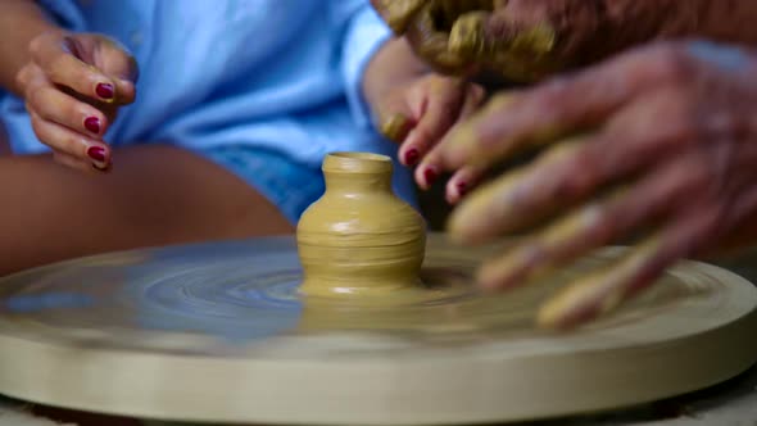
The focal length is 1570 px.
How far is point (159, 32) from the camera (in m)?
1.221
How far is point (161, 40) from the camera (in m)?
1.221
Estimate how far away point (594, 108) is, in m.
0.624
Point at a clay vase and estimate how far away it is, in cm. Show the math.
Pixel: (359, 231)
Edge pixels: (358, 294), (359, 153)
Apparent size = √((359 - 358)² + (294 - 153)²) = 141 px
True size ≈ 7.8 cm
Distance from the camera = focal length × true size / apparent size = 1570 × 7.8 / 141 = 86.9 cm
